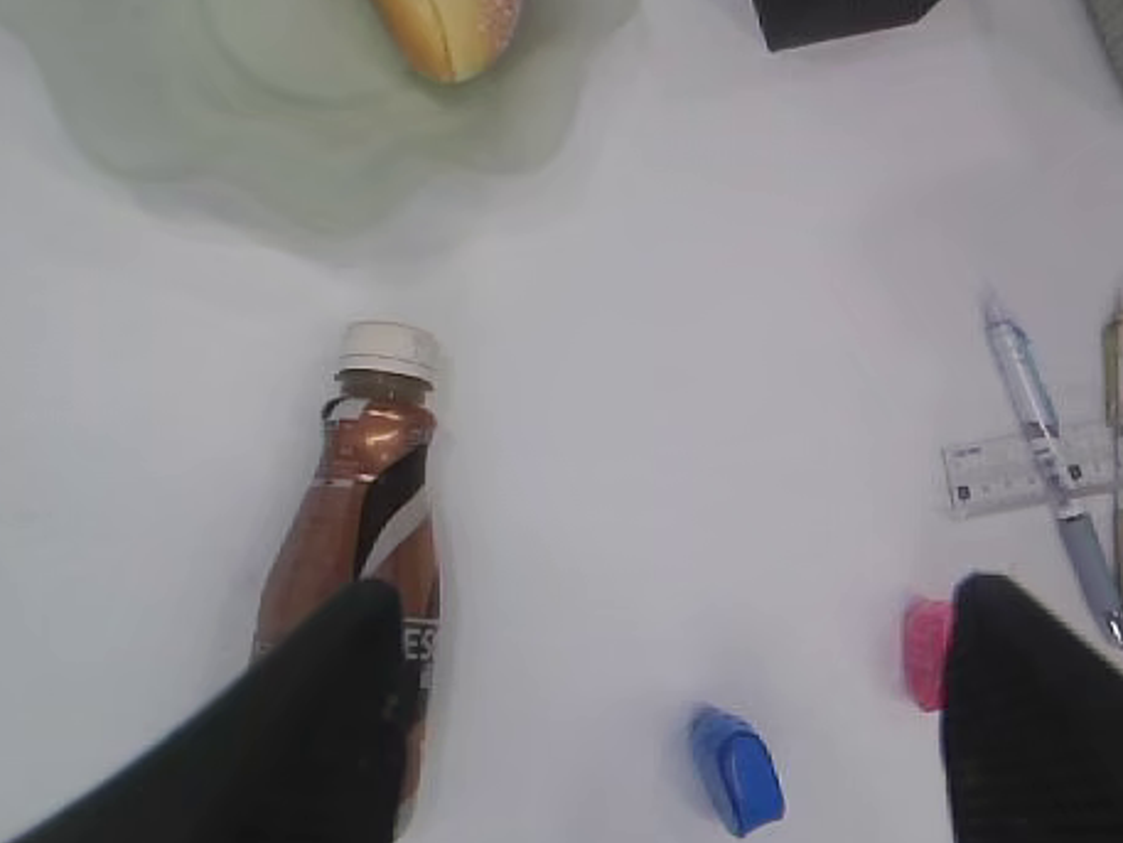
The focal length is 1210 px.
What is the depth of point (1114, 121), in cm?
53.2
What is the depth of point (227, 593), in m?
0.42
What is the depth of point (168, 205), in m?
0.44
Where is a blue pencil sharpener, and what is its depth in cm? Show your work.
Location: (733, 772)
Opposite edges: (706, 707), (762, 827)
Size in the image = √((762 - 706)² + (827 - 707)²) = 132 px
True size ≈ 4.7 cm
Distance = focal length · true size / size in the image = 1210 · 4.7 / 132 = 43.1 cm
